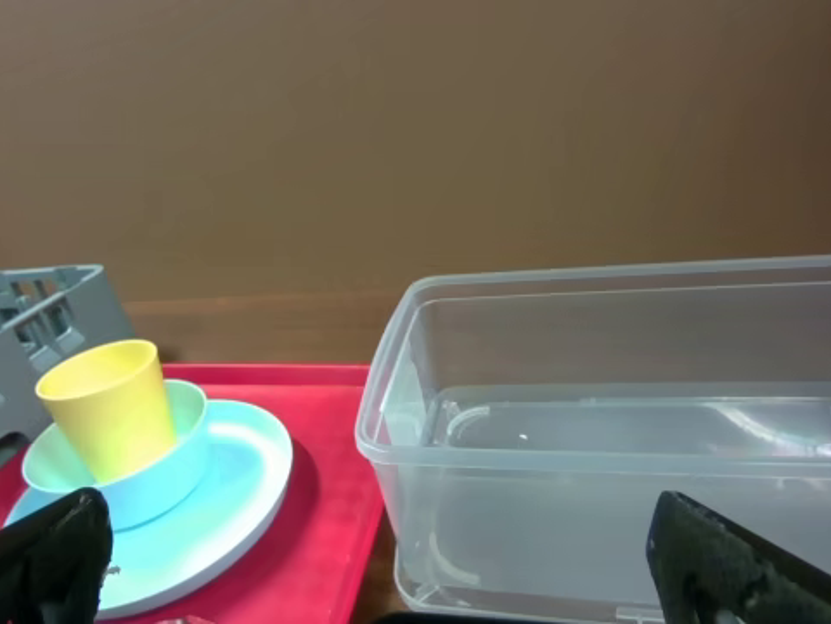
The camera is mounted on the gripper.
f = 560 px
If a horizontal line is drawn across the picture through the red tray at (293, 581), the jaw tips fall above it.
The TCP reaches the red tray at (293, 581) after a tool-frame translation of 4.7 cm to the left, 18.6 cm down and 14.1 cm forward.
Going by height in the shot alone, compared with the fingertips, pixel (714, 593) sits lower.
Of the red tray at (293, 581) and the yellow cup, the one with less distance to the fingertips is the red tray.
